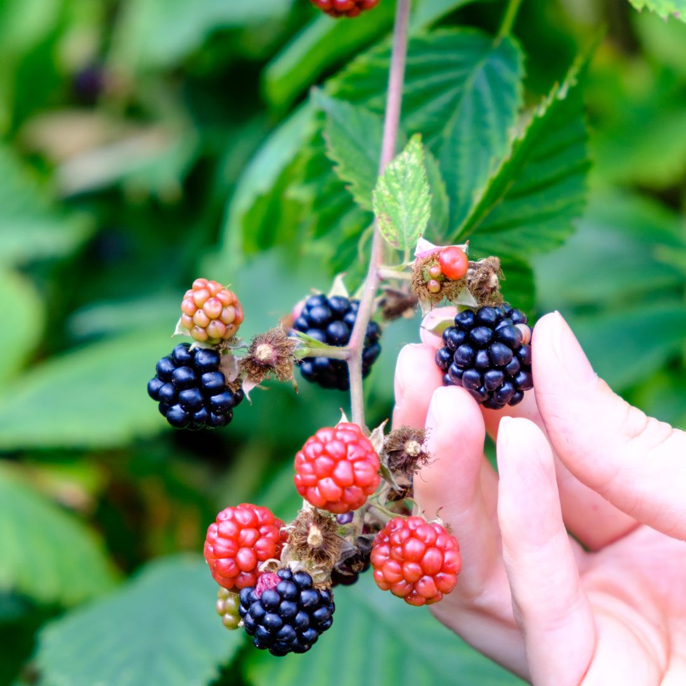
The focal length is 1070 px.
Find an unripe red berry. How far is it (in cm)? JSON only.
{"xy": [337, 469], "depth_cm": 20.2}
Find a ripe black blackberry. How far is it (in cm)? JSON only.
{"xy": [489, 355], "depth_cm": 21.5}
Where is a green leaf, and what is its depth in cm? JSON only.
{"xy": [535, 181], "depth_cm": 26.9}
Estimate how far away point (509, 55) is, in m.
0.295
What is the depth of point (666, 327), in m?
0.385
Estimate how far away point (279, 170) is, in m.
0.320
